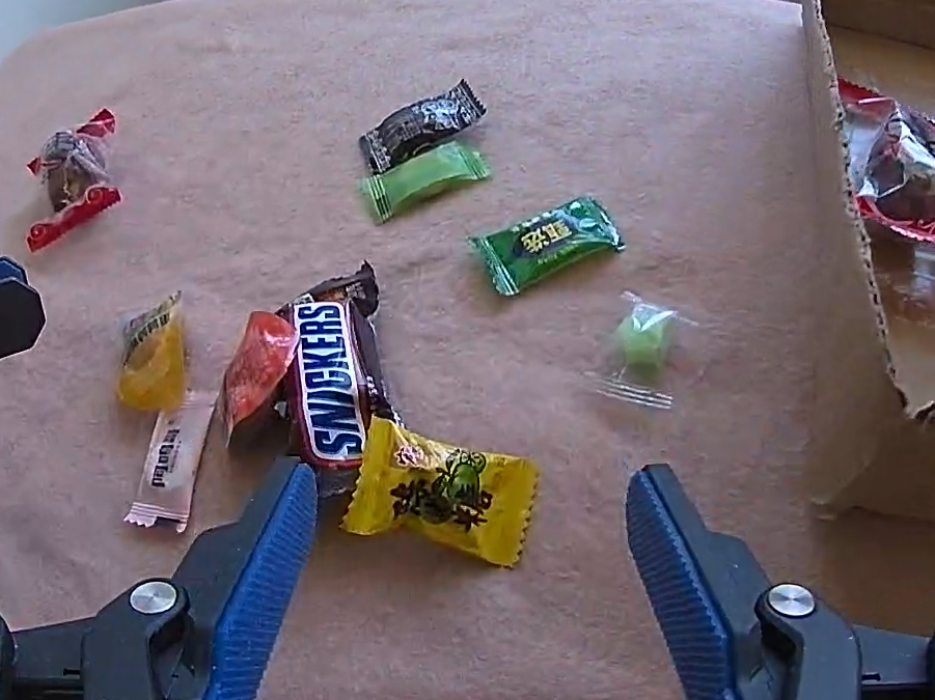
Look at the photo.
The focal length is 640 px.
* **the yellow candy width, estimated (mm):** 24
* **Euclidean the pink cloth at column 567, row 694–the yellow candy at column 440, row 492 (mm):** 58
* **camera range to the yellow candy (mm):** 147
